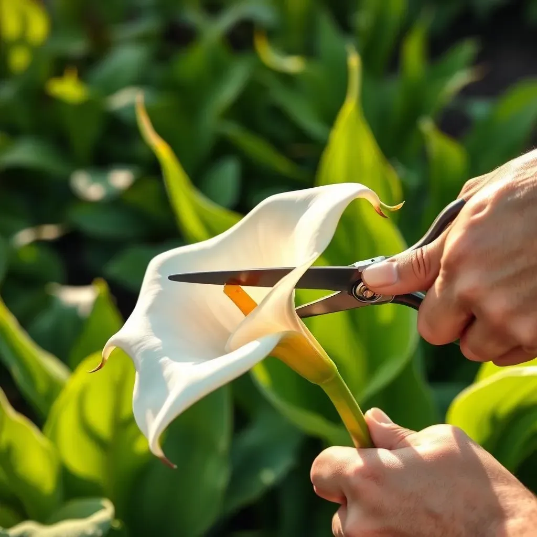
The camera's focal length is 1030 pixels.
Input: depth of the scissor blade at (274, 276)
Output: 579 mm.
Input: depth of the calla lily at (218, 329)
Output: 587 mm.
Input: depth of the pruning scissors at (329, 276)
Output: 596 mm.
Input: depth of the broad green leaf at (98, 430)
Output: 768 mm.
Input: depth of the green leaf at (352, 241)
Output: 811 mm.
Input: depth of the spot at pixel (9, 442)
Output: 757 mm.
